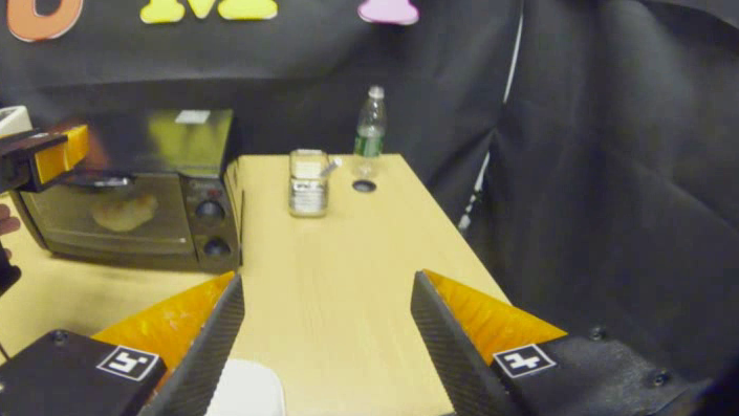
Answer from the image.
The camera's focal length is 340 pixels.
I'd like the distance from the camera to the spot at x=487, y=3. The estimated depth of the spot at x=487, y=3 from the camera is 782 mm.
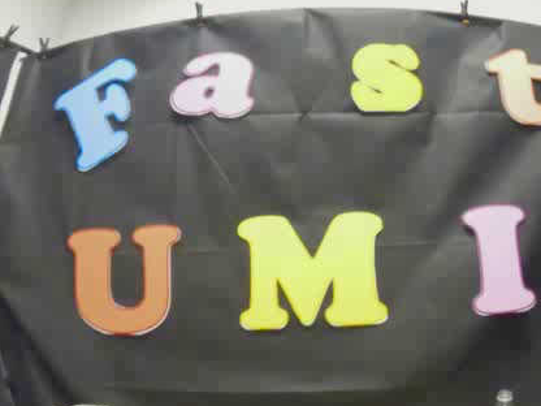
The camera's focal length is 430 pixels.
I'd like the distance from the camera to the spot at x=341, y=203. The estimated depth of the spot at x=341, y=203 from the camera is 1005 mm.
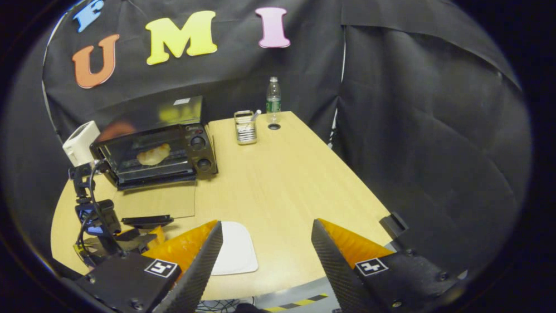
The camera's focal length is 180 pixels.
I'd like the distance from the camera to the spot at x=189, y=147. The estimated depth of the spot at x=189, y=147 from the camera is 400 mm.
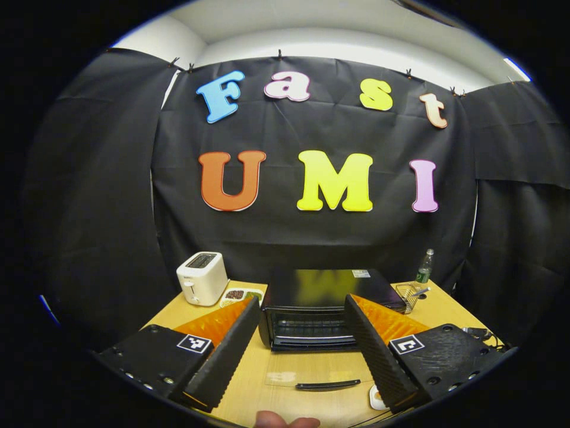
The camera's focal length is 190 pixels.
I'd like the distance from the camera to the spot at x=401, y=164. The estimated depth of the spot at x=401, y=164 from the camera is 713 mm.
